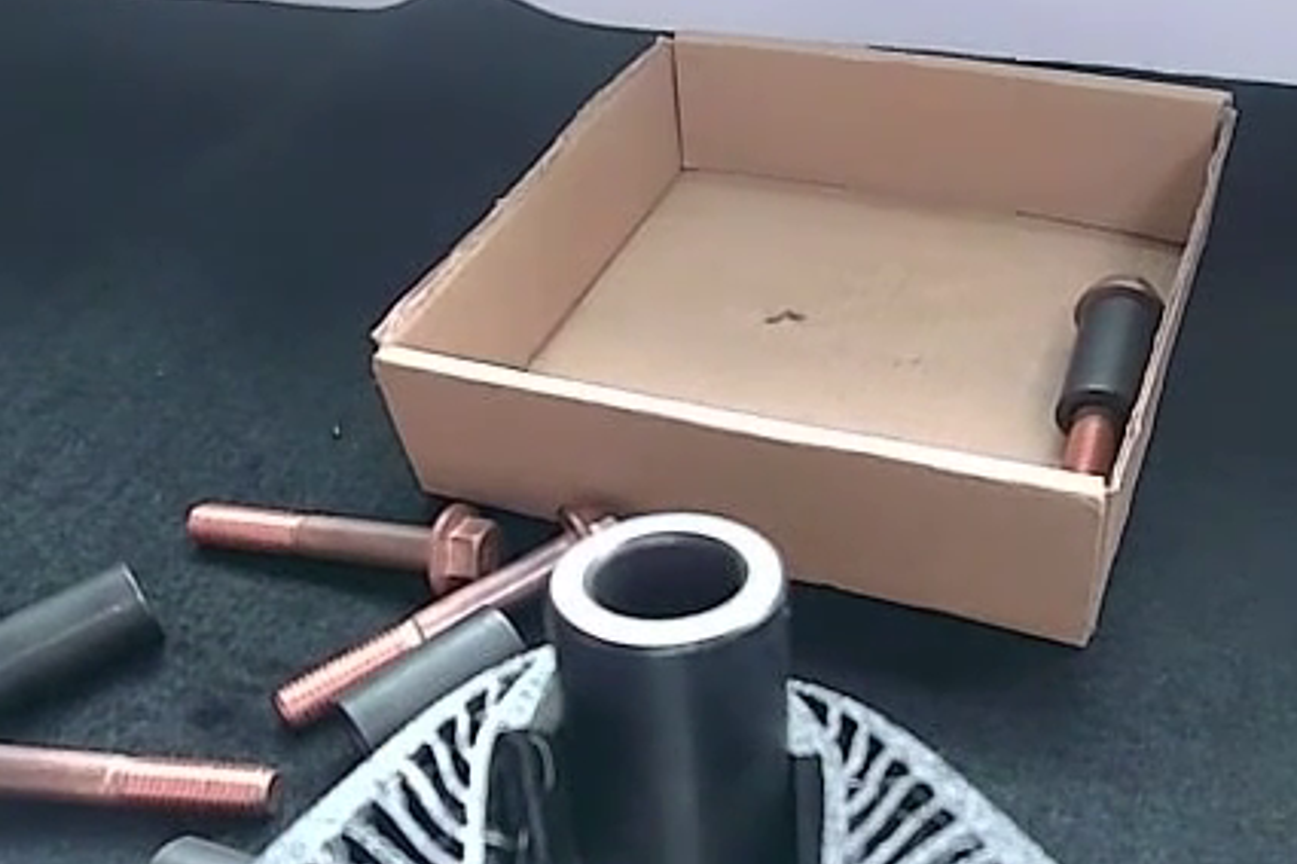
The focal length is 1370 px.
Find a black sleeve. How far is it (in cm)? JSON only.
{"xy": [669, 810], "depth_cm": 11.6}
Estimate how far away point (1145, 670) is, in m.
0.271
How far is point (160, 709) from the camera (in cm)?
27.9
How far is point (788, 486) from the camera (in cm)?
27.0
